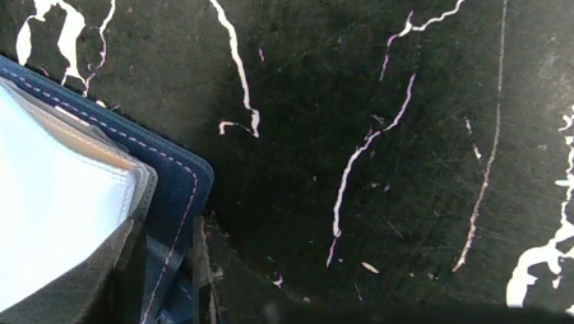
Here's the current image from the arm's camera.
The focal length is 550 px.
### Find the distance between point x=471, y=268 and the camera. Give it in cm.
13.3 cm.

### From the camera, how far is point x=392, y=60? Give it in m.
0.115 m.

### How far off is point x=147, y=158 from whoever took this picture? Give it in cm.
14.1 cm.

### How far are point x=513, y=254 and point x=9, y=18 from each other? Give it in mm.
134 mm.

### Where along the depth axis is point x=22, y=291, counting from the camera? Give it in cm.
16.8 cm.

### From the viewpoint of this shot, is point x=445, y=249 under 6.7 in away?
Yes.

